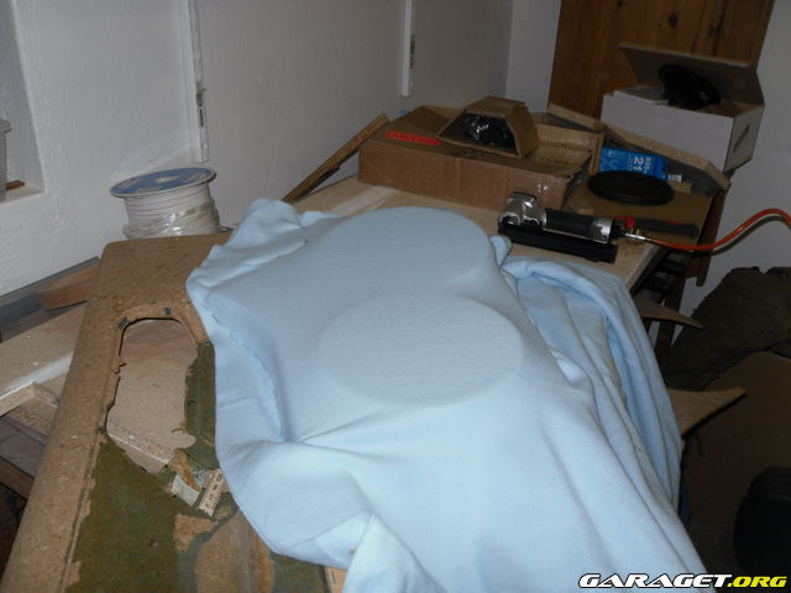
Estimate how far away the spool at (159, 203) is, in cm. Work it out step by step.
Opposite edges: (110, 188), (215, 178)
Physical span ≈ 17.0 cm
Span in the image = √((215 − 110)² + (188 − 178)²) = 105 px
Focal length ≈ 800 px
Distance from the camera = focal length × physical span ÷ span in the image = 800 × 17.0 ÷ 105 = 129.5 cm
